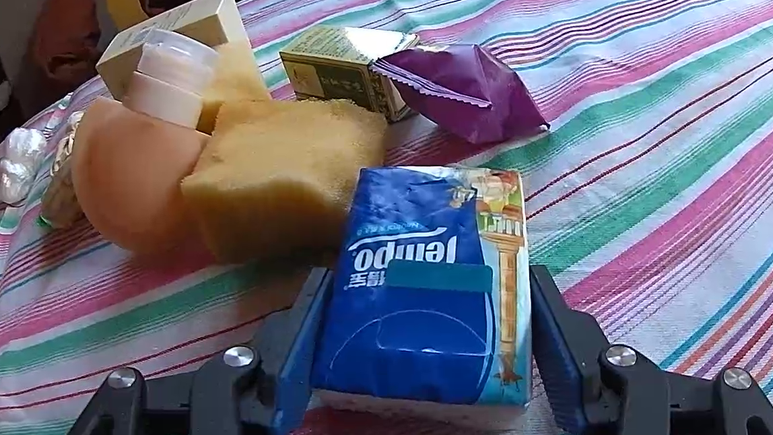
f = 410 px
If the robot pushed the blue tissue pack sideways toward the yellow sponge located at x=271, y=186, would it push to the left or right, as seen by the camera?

Left.

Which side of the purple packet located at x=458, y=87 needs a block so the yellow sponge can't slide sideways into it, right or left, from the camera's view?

Left.

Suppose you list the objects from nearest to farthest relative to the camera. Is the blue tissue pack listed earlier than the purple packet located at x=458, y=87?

Yes.

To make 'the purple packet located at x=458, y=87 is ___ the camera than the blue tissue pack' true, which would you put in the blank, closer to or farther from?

Farther from.

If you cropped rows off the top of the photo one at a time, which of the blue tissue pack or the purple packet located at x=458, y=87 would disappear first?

The purple packet.

